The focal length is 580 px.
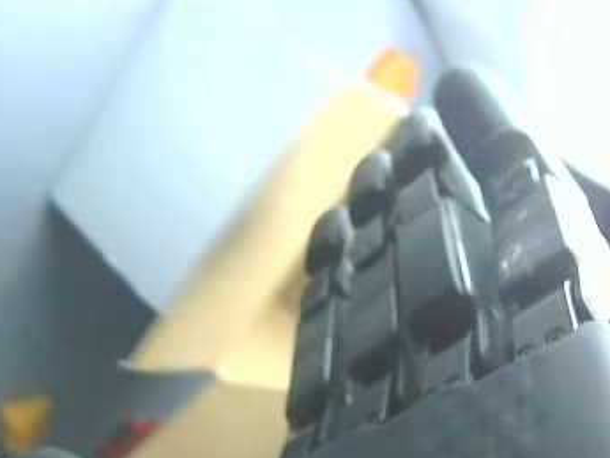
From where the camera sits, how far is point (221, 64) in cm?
31.0

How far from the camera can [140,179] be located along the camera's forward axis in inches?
12.43

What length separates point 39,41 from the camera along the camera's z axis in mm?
315

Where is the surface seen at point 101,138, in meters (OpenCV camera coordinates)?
(-0.112, -0.048, 0.342)

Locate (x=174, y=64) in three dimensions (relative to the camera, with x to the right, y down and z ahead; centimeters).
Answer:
(-6.8, -8.4, 32.8)

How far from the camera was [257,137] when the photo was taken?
28.3cm

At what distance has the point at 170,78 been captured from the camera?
12.84 inches

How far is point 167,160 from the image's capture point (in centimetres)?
31.0

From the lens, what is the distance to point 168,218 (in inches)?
11.69

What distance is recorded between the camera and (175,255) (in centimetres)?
28.7

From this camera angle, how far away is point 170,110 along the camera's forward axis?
319 millimetres
